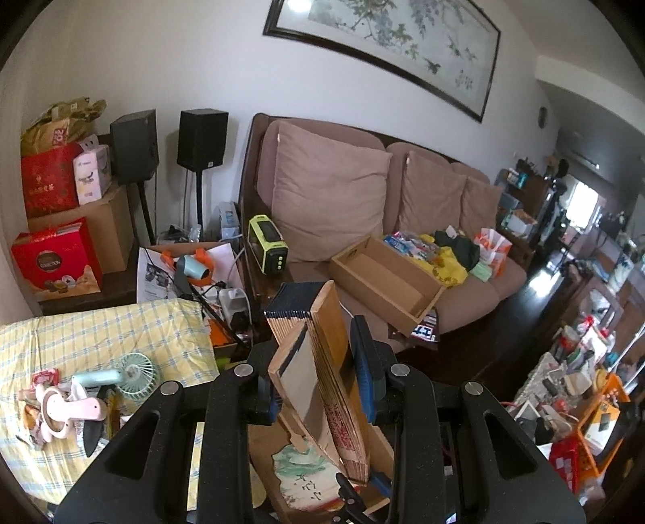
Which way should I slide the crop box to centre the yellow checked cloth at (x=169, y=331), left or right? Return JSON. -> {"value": "left"}
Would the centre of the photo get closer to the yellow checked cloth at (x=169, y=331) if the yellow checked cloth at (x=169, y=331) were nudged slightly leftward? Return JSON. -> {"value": "no"}
